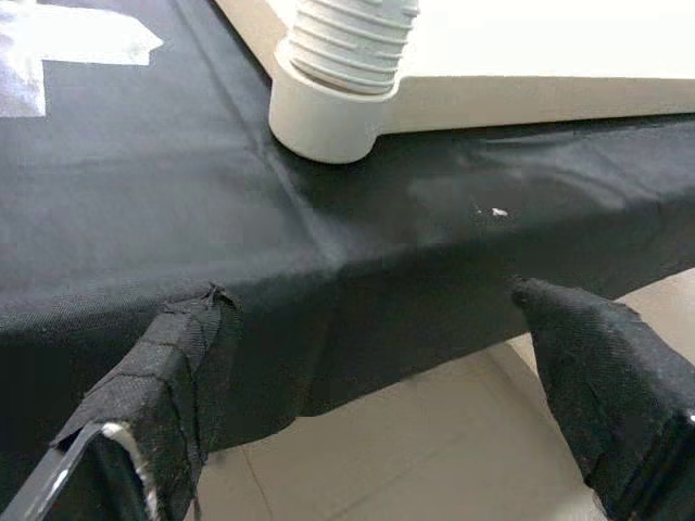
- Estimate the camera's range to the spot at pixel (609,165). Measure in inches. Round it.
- Roughly 11in.
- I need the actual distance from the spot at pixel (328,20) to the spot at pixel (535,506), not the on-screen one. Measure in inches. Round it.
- Roughly 38in.
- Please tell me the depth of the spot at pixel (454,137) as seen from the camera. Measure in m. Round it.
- Roughly 0.25m.
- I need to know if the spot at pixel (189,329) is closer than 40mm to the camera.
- No.
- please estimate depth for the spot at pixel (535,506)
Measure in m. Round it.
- Roughly 0.85m.
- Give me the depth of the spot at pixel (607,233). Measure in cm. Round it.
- Roughly 26cm.
